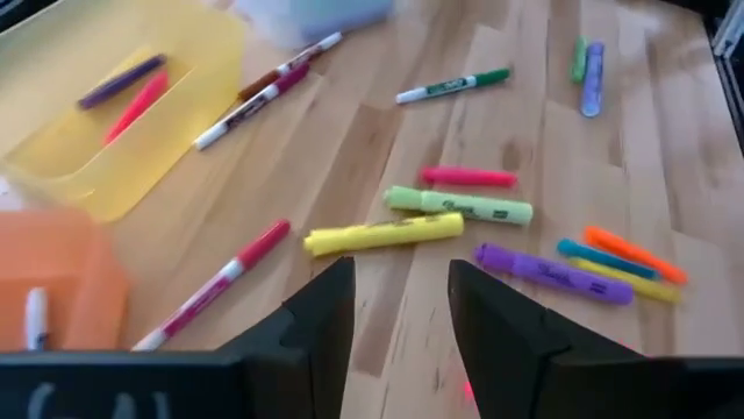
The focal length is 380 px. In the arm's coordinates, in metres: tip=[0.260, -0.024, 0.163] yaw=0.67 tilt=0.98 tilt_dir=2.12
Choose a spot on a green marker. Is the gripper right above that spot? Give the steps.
Green marker: at (484, 79)
Going straight down, the gripper lands at: (348, 386)
Offset right in the image ≈ 0.127 m
Offset up in the image ≈ 0.294 m
Image right, in the arm's axes = (cos(yaw), sin(yaw)) = (cos(0.67), sin(0.67)) = (0.784, 0.621)
Image up, in the arm's axes = (-sin(yaw), cos(yaw)) = (-0.621, 0.784)
Move = offset right × image right + offset up × image up = 0.127 × (0.784, 0.621) + 0.294 × (-0.621, 0.784) = (-0.083, 0.309) m
New position = tip + move = (0.260, -0.024) + (-0.083, 0.309) = (0.177, 0.285) m
Length of the move = √((-0.083)² + 0.309²) = 0.320 m
Lined up (within 0.02 m)? 0.320 ≥ 0.02, so no
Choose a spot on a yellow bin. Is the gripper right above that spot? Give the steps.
Yellow bin: at (88, 36)
Going straight down, the gripper lands at: (348, 386)
Offset right in the image ≈ -0.233 m
Offset up in the image ≈ 0.251 m
Image right, in the arm's axes = (cos(yaw), sin(yaw)) = (cos(0.67), sin(0.67)) = (0.784, 0.621)
Image up, in the arm's axes = (-sin(yaw), cos(yaw)) = (-0.621, 0.784)
Move = offset right × image right + offset up × image up = -0.233 × (0.784, 0.621) + 0.251 × (-0.621, 0.784) = (-0.339, 0.052) m
New position = tip + move = (0.260, -0.024) + (-0.339, 0.052) = (-0.079, 0.028) m
Length of the move = √((-0.339)² + 0.052²) = 0.343 m
Lined up (within 0.02 m)? 0.343 ≥ 0.02, so no
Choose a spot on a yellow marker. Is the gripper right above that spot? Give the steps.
Yellow marker: at (440, 226)
Going straight down, the gripper lands at: (348, 386)
Offset right in the image ≈ 0.063 m
Offset up in the image ≈ 0.110 m
Image right, in the arm's axes = (cos(yaw), sin(yaw)) = (cos(0.67), sin(0.67)) = (0.784, 0.621)
Image up, in the arm's axes = (-sin(yaw), cos(yaw)) = (-0.621, 0.784)
Move = offset right × image right + offset up × image up = 0.063 × (0.784, 0.621) + 0.110 × (-0.621, 0.784) = (-0.019, 0.125) m
New position = tip + move = (0.260, -0.024) + (-0.019, 0.125) = (0.241, 0.101) m
Length of the move = √((-0.019)² + 0.125²) = 0.126 m
Lined up (within 0.02 m)? 0.126 ≥ 0.02, so no
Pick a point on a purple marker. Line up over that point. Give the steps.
Purple marker: at (538, 269)
Going straight down, the gripper lands at: (348, 386)
Offset right in the image ≈ 0.138 m
Offset up in the image ≈ 0.081 m
Image right, in the arm's axes = (cos(yaw), sin(yaw)) = (cos(0.67), sin(0.67)) = (0.784, 0.621)
Image up, in the arm's axes = (-sin(yaw), cos(yaw)) = (-0.621, 0.784)
Move = offset right × image right + offset up × image up = 0.138 × (0.784, 0.621) + 0.081 × (-0.621, 0.784) = (0.058, 0.149) m
New position = tip + move = (0.260, -0.024) + (0.058, 0.149) = (0.318, 0.125) m
Length of the move = √(0.058² + 0.149²) = 0.160 m
Already lined up (within 0.02 m)? 0.160 ≥ 0.02, so no
